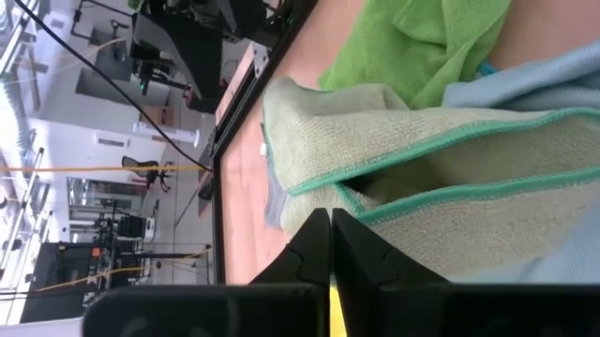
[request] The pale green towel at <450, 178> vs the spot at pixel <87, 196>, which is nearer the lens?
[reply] The pale green towel at <450, 178> is nearer.
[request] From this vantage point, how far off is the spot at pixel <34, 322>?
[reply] About 212 centimetres from the camera.
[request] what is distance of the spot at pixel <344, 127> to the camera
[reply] It's about 13 centimetres away.
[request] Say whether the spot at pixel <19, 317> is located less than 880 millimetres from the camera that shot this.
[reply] No
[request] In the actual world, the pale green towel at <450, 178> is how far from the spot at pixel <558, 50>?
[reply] It comes to 13 centimetres.
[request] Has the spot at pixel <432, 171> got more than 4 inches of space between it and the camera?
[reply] Yes
